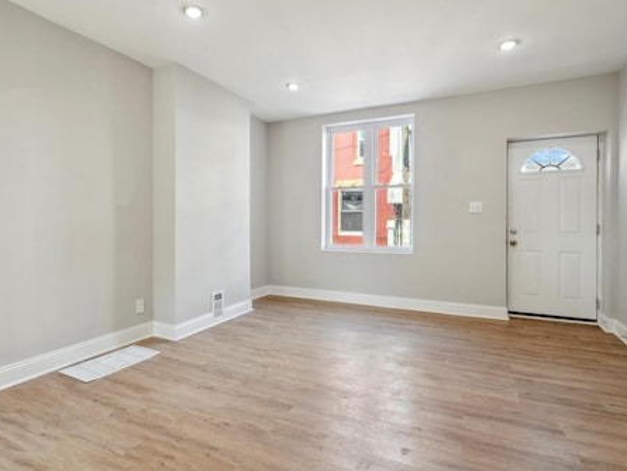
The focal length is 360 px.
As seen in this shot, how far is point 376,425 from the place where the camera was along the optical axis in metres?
2.17

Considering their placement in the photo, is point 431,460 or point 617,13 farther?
point 617,13

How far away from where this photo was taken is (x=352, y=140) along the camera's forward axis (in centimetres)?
528

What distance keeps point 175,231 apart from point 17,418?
1832 millimetres

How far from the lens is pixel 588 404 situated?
8.36 ft

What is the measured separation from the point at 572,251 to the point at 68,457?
507 cm

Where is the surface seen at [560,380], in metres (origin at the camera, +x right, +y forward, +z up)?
(1.80, 2.90, -1.07)

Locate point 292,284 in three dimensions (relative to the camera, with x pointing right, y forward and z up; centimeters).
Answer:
(-37, 555, -74)

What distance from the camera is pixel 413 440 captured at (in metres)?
2.03

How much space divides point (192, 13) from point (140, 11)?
387mm

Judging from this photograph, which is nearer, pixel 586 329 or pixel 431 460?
pixel 431 460

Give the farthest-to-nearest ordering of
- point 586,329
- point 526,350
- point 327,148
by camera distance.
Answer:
point 327,148, point 586,329, point 526,350

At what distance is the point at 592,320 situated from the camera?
14.6 feet

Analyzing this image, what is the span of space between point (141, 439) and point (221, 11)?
284 centimetres

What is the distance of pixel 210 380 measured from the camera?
8.65ft

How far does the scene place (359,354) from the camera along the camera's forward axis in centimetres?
325

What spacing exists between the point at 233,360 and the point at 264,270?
2.63m

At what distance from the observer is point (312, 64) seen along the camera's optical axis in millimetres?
3455

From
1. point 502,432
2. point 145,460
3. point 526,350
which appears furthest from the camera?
point 526,350

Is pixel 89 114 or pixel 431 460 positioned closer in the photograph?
pixel 431 460

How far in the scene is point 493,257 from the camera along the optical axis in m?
4.55

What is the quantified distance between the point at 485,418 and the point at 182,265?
2746mm

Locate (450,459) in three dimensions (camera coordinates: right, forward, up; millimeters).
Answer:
(660, 1896, -1105)
